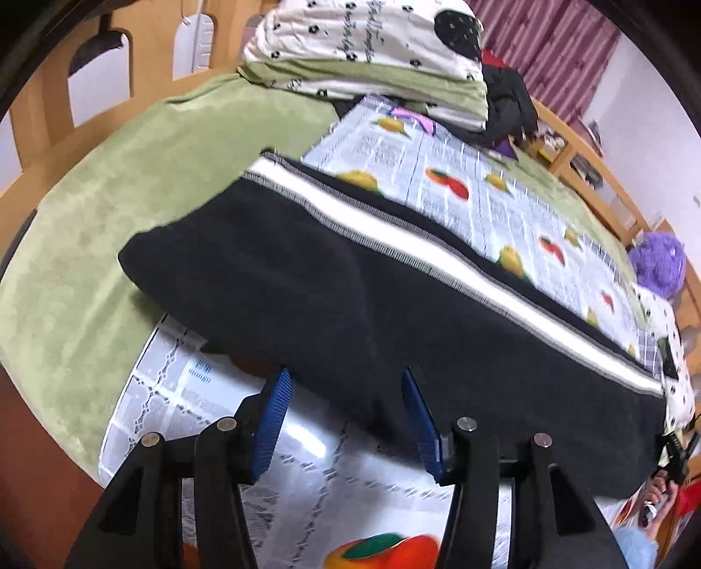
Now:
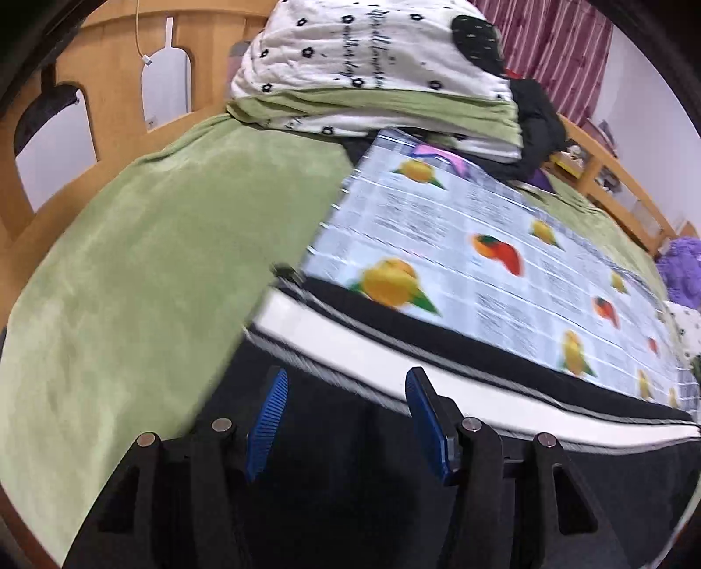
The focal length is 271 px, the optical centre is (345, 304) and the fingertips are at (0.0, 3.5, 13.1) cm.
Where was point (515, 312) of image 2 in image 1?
[456, 217]
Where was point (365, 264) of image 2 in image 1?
[339, 170]
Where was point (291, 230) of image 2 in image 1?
[287, 150]
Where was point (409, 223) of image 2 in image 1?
[378, 153]
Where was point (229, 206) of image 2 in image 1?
[242, 132]
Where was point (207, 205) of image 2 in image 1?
[225, 131]
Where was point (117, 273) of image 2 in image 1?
[155, 163]
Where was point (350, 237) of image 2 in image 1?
[331, 154]
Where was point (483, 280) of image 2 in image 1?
[431, 194]
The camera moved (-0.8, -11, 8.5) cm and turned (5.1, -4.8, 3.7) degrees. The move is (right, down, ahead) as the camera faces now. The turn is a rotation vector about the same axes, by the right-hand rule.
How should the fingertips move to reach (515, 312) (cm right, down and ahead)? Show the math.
Same point in image 1: (456, 217)
Lens distortion: too large to triangulate
Depth by eye ≈ 25.0 cm
Right of the camera ≈ 18.3 cm
Down from the camera ≈ 0.9 cm
From the fingertips = (right, down, depth) - fingertips = (18.3, 0.9, 25.0) - (0.0, 3.5, 13.1) = (18.3, -2.6, 11.9) cm
Between the fingers? no
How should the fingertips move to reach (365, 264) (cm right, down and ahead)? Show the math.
Same point in image 1: (339, 170)
Lens distortion: too large to triangulate
Depth by eye ≈ 25.2 cm
Right of the camera = (x - centre x) * depth / focal length = (365 - 345) * 25.2 / 271 = 1.9 cm
Down from the camera = (y - centre y) * depth / focal length = (264 - 304) * 25.2 / 271 = -3.7 cm
From the fingertips = (right, down, depth) - fingertips = (1.9, -3.7, 25.2) - (0.0, 3.5, 13.1) = (1.9, -7.2, 12.1) cm
Between the fingers? no
